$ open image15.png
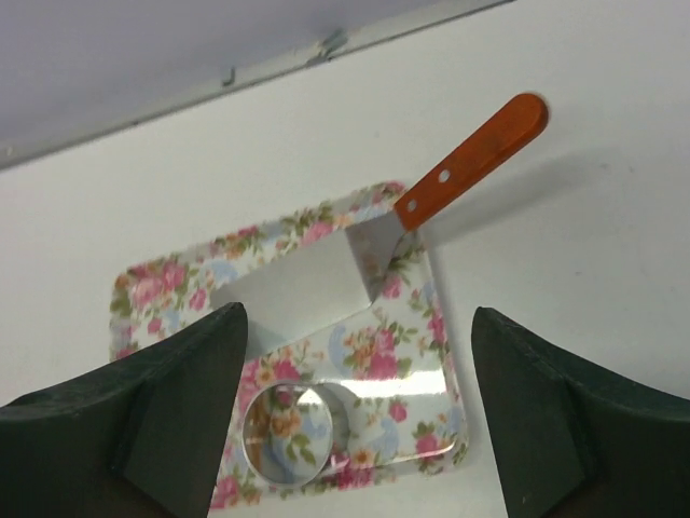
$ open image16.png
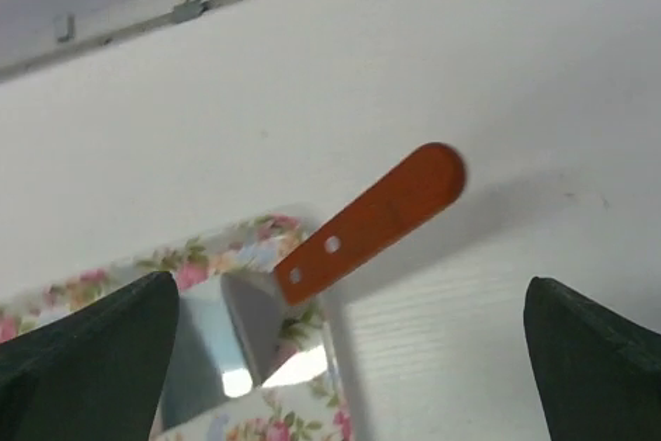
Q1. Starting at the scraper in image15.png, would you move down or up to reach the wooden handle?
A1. Up.

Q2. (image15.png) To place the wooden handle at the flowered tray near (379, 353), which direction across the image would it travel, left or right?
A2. Left.

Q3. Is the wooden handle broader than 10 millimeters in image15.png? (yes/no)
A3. Yes.

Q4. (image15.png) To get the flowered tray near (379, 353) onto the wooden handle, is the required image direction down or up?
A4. Up.

